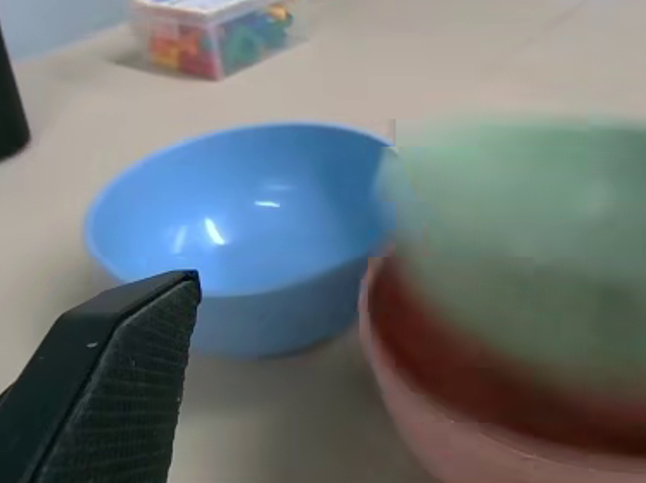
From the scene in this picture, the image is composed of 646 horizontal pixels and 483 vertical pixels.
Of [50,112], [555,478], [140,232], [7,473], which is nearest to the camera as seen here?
[7,473]

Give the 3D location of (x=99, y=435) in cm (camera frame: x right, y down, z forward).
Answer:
(-2.2, 1.9, 6.9)

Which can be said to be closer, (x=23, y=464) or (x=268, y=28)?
(x=23, y=464)

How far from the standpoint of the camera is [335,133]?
0.321 meters

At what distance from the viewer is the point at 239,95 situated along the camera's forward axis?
535mm

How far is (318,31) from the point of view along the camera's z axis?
656mm

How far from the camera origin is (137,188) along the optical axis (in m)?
0.314

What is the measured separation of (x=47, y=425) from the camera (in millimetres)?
63

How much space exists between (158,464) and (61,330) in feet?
0.072

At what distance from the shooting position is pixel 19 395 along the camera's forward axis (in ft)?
0.220

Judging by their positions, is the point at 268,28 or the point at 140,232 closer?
the point at 140,232

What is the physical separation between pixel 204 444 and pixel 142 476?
0.173 m

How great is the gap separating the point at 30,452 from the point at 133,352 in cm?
2.0

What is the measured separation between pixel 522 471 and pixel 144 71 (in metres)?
0.540

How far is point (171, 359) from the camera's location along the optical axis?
3.64 inches

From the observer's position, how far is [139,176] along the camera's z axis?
12.47 inches

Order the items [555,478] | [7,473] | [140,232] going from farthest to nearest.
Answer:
[140,232] > [555,478] > [7,473]

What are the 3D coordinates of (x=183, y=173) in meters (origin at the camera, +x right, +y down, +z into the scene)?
(-0.066, -0.033, 0.331)

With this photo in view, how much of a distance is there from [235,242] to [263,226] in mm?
16

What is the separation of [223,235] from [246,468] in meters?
0.129

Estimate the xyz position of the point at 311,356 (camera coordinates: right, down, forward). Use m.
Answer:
(-0.004, 0.046, 0.275)

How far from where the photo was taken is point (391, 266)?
21.2 cm

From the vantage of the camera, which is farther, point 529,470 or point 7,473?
point 529,470
